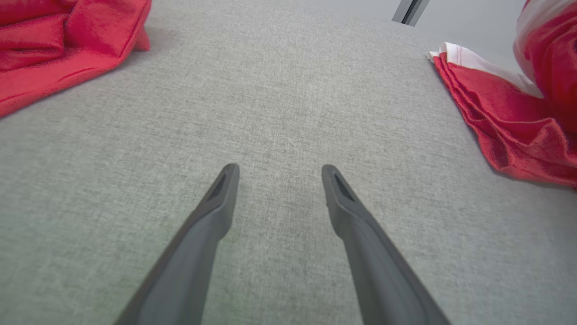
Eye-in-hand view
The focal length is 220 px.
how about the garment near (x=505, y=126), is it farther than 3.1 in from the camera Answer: Yes.
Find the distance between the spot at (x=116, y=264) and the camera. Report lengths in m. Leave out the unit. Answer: 0.093
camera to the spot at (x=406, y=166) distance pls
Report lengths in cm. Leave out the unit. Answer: 14.2
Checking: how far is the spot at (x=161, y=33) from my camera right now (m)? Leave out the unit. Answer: 0.190
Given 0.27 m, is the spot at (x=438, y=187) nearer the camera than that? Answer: Yes.
